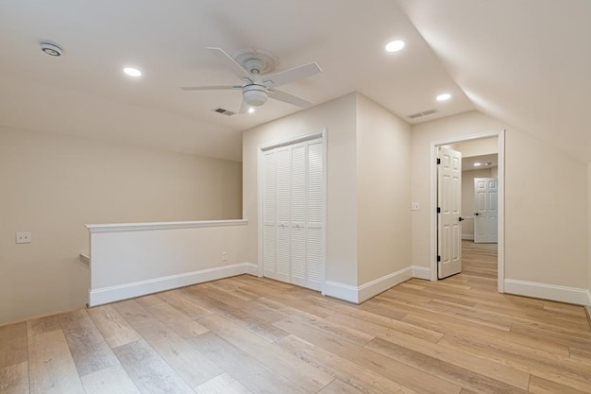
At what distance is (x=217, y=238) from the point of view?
14.4 ft

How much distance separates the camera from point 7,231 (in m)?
3.65

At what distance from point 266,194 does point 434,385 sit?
328cm

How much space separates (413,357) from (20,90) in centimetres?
477

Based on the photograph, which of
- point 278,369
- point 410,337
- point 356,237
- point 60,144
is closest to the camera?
point 278,369

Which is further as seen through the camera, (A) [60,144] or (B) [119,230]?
(A) [60,144]

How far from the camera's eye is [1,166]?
3.63m

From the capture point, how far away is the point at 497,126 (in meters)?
3.68

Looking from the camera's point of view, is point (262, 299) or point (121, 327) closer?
point (121, 327)

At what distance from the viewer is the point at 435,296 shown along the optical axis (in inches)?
138

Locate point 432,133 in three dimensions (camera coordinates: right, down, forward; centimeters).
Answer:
(210, -97, 430)

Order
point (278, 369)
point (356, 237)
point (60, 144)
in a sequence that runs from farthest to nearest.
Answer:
point (60, 144) → point (356, 237) → point (278, 369)

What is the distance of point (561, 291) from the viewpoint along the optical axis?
3.24 metres

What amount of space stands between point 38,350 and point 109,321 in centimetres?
58

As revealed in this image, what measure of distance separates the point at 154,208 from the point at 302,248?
115 inches

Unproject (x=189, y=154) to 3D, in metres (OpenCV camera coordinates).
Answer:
(-2.09, -0.83, 5.51)

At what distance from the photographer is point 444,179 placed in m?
4.38

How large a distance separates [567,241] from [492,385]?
2510 mm

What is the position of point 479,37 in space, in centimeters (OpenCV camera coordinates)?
(110, -96, 168)

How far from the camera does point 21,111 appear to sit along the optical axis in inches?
136

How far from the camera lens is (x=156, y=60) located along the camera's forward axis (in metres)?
2.62

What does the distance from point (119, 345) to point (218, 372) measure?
972 millimetres

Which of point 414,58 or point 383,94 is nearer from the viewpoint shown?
point 414,58
